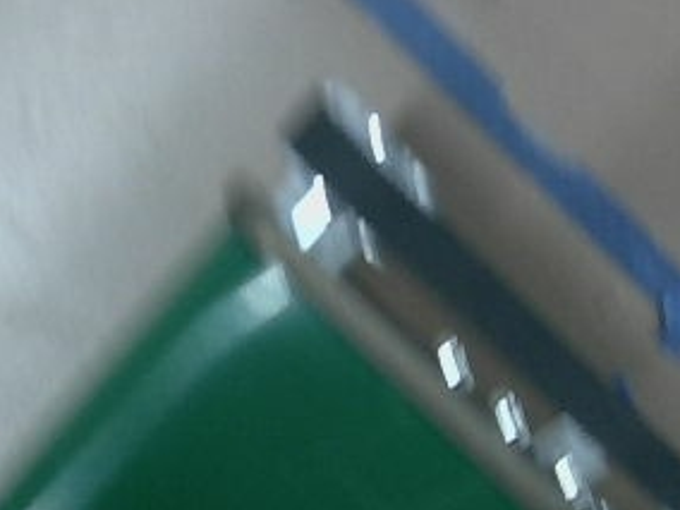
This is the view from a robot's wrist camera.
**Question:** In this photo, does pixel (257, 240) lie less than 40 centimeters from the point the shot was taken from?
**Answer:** Yes.

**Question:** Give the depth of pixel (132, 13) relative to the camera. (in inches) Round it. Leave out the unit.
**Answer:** 10

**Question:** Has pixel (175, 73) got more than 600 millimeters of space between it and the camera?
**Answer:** No.

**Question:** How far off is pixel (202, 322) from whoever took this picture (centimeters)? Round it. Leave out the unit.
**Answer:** 20

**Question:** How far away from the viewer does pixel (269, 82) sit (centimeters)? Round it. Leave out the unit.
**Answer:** 26

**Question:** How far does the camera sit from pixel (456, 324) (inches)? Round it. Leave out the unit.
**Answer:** 11

